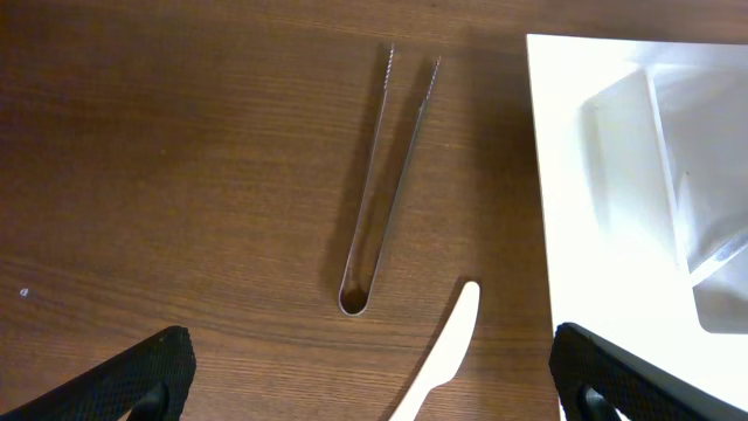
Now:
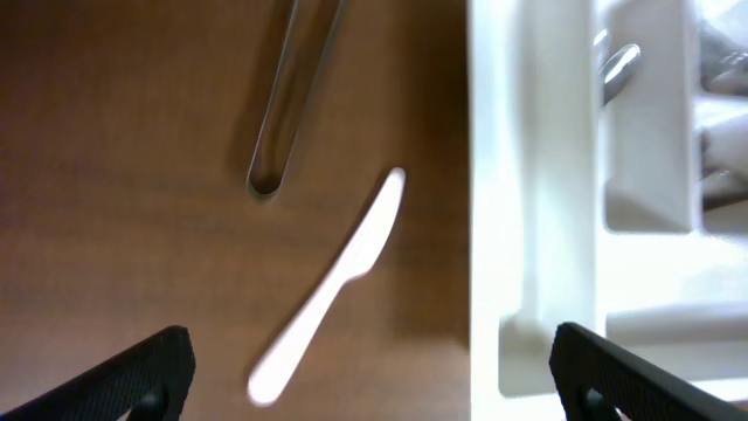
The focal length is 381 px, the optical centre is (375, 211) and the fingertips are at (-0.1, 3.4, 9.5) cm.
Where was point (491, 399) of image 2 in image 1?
out of view
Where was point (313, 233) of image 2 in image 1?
[399, 341]
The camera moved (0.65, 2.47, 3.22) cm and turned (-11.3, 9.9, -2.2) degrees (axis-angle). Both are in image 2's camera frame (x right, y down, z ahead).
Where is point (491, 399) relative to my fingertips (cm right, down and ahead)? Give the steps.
Same point in image 1: out of view, so can't triangulate
Depth by eye ≈ 22.6 cm
Right of the camera ≈ 7.0 cm
Down from the camera ≈ 11.3 cm
Offset = (right, down, depth) − fingertips = (7.0, 11.3, 22.6) − (-0.1, 3.4, 9.5) = (7.1, 7.9, 13.1) cm
Between the fingers? no
